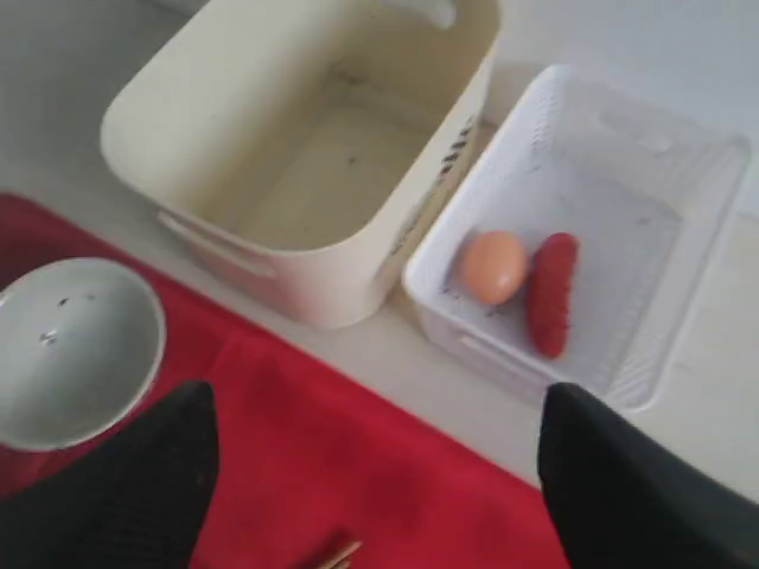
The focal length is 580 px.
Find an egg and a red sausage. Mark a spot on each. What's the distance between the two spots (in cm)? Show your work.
Egg: pixel (492, 267), depth ≈ 39.6 cm
Red sausage: pixel (554, 295), depth ≈ 39.5 cm
Difference in the image plane ≈ 4.6 cm
Depth difference = 39.6 - 39.5 = 0.1 cm
Distance = √(difference in the image plane² + depth difference²) = √(4.6² + 0.1²) = 4.6 cm
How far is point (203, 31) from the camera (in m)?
0.380
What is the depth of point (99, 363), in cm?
41.1
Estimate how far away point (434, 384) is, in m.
0.401
